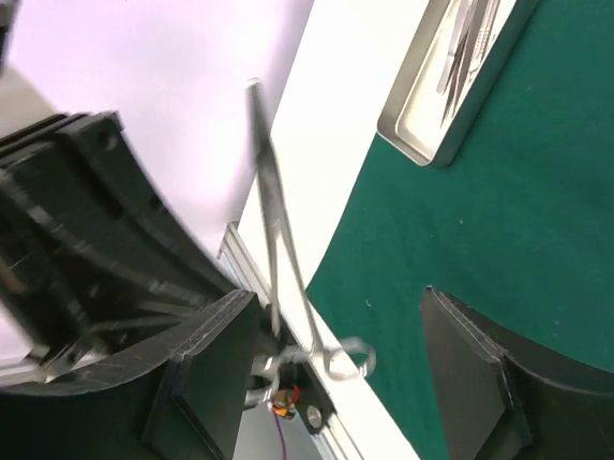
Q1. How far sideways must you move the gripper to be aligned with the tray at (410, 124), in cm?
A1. Probably 7.5 centimeters to the right.

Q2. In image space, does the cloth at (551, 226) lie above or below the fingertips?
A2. In the camera image, the cloth at (551, 226) is above the fingertips.

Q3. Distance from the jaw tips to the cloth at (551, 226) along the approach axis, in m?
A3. About 0.136 meters along the axis.

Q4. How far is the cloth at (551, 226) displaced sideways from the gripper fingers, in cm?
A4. 16.7 centimeters to the right or so.

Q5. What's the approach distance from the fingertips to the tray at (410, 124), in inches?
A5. Something like 11.3 inches.

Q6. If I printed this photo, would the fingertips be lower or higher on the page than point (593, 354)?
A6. In the photo, the fingertips appear higher than point (593, 354).

